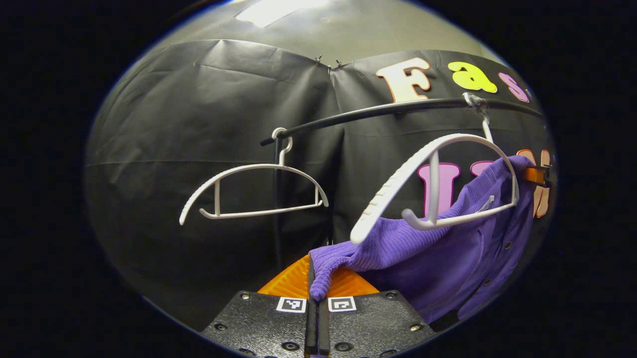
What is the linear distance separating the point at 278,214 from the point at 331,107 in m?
0.588

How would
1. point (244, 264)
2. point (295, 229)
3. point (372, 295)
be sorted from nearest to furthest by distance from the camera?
point (372, 295), point (244, 264), point (295, 229)

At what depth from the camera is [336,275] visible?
0.097 m

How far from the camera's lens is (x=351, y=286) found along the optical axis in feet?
0.267

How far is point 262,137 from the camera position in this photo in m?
0.421

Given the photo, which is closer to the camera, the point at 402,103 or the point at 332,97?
the point at 402,103

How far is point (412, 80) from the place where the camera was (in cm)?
43.1

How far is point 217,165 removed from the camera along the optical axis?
0.336 metres

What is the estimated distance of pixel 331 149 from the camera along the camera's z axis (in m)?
0.599

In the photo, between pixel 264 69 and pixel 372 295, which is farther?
pixel 264 69

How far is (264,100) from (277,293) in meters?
0.547

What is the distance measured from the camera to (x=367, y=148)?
0.591m

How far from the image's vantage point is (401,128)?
49.7 centimetres

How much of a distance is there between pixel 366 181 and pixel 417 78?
560 millimetres

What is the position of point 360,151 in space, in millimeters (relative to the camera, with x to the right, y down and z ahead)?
(170, -144, 607)

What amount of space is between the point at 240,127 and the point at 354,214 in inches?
20.98

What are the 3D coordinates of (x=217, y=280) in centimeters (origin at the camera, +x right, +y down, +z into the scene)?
(-28.9, 32.0, 30.8)

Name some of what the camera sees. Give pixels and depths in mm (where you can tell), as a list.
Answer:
- empty hanger (254, 192)
- purple jacket (448, 249)
- rail (398, 107): 177 mm
